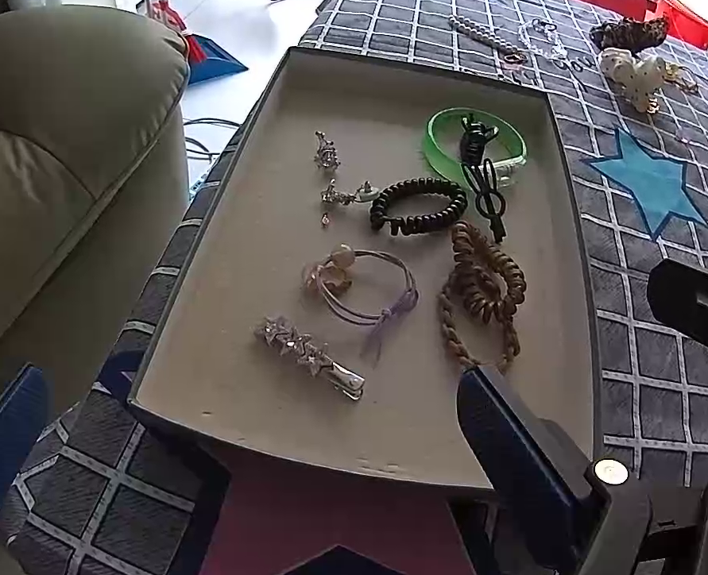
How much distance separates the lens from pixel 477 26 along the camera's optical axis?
458mm

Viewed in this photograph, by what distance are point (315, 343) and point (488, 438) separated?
151 mm

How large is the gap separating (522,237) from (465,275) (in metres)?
0.07

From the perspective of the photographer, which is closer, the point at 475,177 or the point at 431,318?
the point at 431,318

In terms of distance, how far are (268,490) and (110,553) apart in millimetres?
77

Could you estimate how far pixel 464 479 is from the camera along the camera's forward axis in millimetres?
217

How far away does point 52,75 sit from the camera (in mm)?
442

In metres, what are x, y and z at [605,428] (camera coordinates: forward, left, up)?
(0.237, -0.140, -0.079)

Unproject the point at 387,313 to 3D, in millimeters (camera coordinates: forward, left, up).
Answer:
(254, -17, -13)

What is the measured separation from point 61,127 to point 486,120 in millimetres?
415

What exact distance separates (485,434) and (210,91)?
1335mm

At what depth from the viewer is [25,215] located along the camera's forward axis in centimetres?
39.5

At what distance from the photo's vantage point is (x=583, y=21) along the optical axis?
536 millimetres

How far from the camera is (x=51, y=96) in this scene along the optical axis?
432 millimetres

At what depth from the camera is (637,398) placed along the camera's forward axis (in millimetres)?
248

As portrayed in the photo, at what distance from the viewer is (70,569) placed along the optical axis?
0.543ft

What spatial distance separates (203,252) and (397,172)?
143 mm

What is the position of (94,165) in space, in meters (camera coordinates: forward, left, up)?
(0.447, 0.268, 0.124)

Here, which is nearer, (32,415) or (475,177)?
(32,415)

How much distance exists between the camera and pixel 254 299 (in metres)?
0.25

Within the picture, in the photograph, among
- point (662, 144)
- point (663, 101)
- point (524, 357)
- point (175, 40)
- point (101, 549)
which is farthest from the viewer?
point (175, 40)

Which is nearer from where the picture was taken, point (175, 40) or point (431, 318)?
point (431, 318)

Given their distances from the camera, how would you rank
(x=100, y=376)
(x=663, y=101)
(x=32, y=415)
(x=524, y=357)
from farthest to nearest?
(x=663, y=101), (x=524, y=357), (x=100, y=376), (x=32, y=415)
